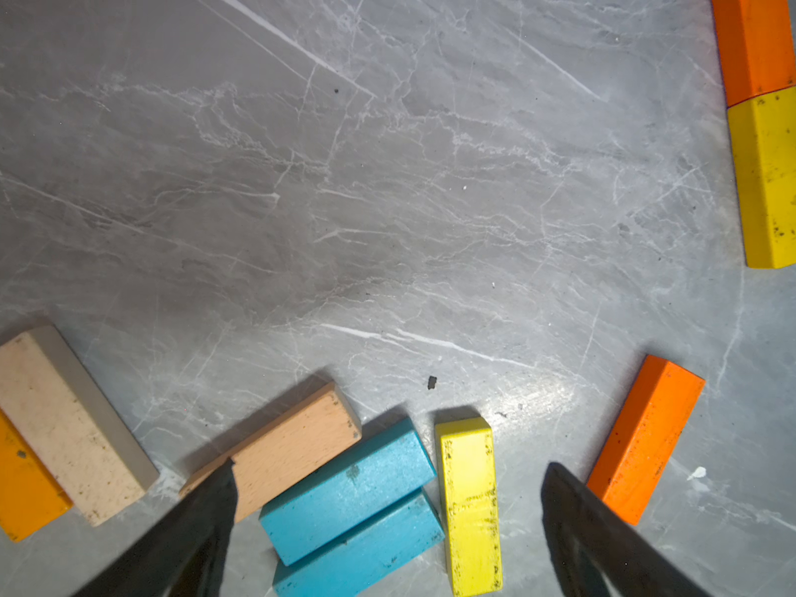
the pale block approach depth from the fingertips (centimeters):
5.0
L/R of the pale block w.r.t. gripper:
left
